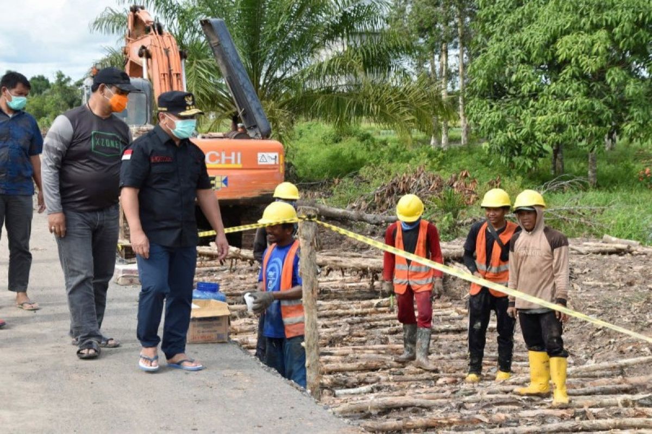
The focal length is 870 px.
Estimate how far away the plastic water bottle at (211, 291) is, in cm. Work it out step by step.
Edges: (192, 292), (225, 295)
True size ≈ 29.6 cm
Size in the image = √((225 - 192)² + (295 - 292)²) = 33 px
Depth = focal length × true size / size in the image = 870 × 29.6 / 33 = 780.4 cm
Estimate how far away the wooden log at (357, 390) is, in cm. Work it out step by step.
Edges: (333, 394), (375, 388)
True size ≈ 33.6 cm
Size in the image = √((375 - 333)² + (394 - 388)²) = 42 px
Depth = focal length × true size / size in the image = 870 × 33.6 / 42 = 696.0 cm
